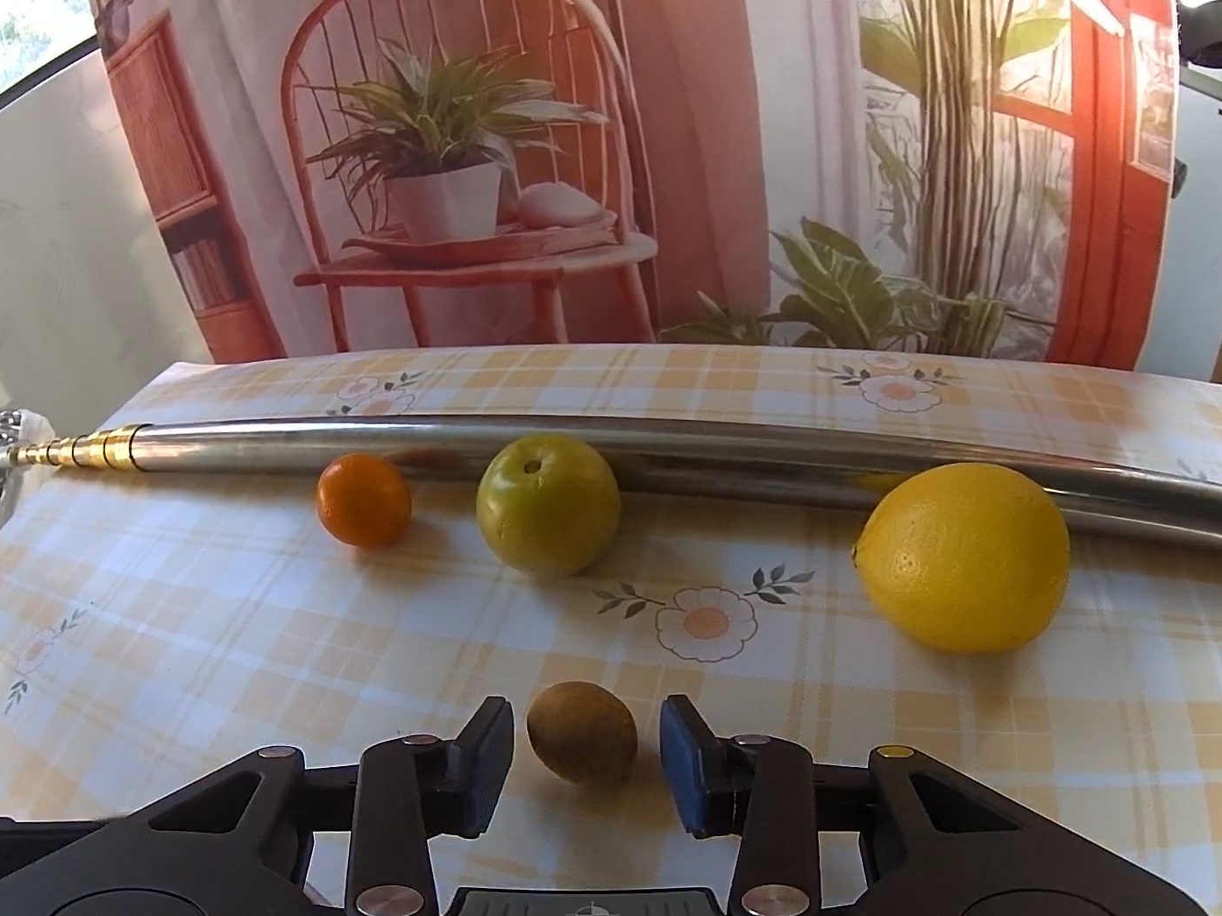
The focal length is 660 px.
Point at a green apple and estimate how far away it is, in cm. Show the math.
Position in the image: (549, 495)
Edge pixels: (477, 505), (620, 505)
Size in the image = 620 - 477 = 143 px
True size: about 4.6 cm
Distance = focal length * true size / size in the image = 660 * 4.6 / 143 = 21.2 cm
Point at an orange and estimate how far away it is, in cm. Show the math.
Position in the image: (363, 495)
Edge pixels: (363, 454), (363, 548)
Size in the image = 548 - 454 = 94 px
True size: about 3.6 cm
Distance = focal length * true size / size in the image = 660 * 3.6 / 94 = 25.3 cm
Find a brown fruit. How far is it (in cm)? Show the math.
Position in the image: (582, 733)
Edge pixels: (528, 732), (637, 732)
Size in the image = 637 - 528 = 109 px
True size: about 2.8 cm
Distance = focal length * true size / size in the image = 660 * 2.8 / 109 = 17.0 cm
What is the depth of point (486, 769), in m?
0.112
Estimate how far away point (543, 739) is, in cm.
16.1
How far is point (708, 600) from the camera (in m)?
0.206
